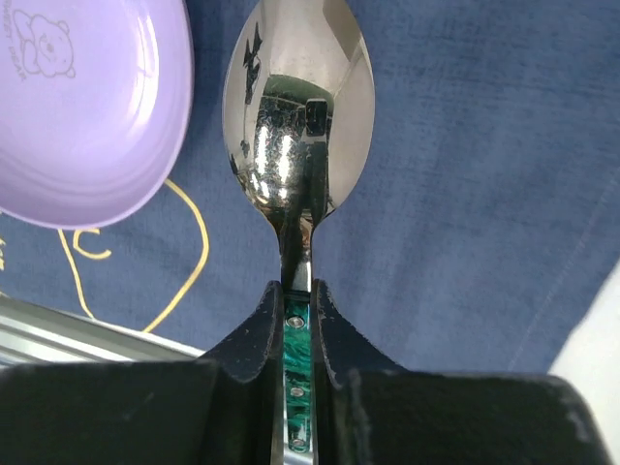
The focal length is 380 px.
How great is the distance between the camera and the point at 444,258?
210 millimetres

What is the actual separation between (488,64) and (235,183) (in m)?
0.138

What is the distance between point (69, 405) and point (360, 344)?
64mm

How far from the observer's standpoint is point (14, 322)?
1.075 ft

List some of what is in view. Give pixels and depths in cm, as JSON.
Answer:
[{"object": "plate", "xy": [87, 107], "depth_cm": 21.2}, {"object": "spoon", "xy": [298, 107], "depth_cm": 11.2}, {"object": "placemat", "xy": [465, 194], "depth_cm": 19.1}]

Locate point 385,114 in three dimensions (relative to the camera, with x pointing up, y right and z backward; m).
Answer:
(0.058, 0.036, -0.182)

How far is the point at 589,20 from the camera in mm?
149

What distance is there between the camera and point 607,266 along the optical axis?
19.2 centimetres

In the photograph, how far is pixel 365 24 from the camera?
6.55 inches

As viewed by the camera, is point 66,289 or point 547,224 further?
point 66,289

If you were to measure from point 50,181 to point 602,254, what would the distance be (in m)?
0.317

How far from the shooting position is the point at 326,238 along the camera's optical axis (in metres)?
0.220

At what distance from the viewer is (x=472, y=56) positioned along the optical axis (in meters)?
0.163

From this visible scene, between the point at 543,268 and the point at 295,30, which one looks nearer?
the point at 295,30

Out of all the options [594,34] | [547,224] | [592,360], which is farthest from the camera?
[592,360]

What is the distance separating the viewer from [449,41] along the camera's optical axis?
0.163m

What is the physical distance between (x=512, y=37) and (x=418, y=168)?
6.7cm

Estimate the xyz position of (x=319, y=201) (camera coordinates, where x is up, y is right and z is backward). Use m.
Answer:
(0.011, 0.003, -0.123)
